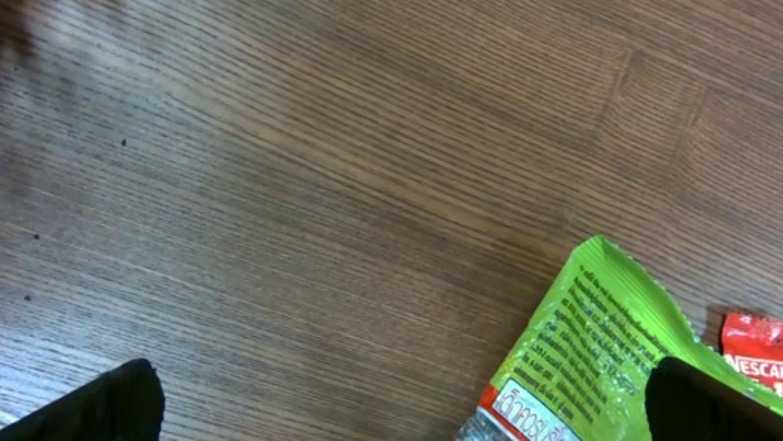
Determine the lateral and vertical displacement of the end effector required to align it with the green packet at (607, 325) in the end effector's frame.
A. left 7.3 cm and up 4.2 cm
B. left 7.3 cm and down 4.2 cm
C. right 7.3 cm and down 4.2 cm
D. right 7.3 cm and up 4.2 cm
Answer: C
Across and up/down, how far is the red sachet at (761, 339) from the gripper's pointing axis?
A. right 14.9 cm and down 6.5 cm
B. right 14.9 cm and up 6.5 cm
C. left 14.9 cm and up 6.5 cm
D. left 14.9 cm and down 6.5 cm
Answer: A
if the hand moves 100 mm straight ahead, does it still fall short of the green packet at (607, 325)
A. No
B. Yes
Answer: A
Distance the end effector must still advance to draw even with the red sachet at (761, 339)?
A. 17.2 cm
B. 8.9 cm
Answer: B
